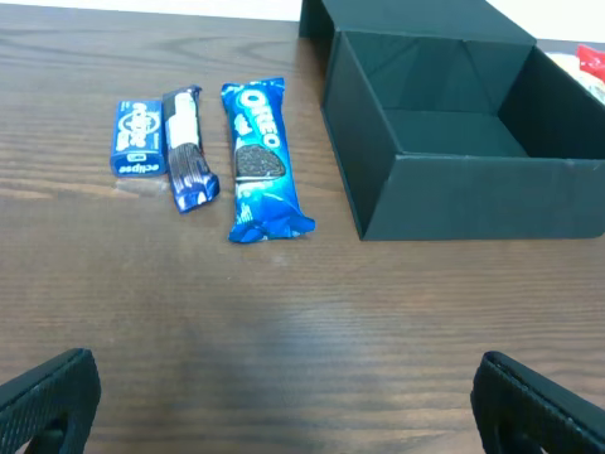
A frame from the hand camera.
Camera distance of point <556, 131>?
Around 37.0 centimetres.

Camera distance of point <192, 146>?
Around 30.3 centimetres.

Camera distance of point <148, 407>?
Around 20.4 centimetres.

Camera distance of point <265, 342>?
Around 23.8 centimetres.

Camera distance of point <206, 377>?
Around 21.9 centimetres.

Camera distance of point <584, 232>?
Around 33.4 centimetres.

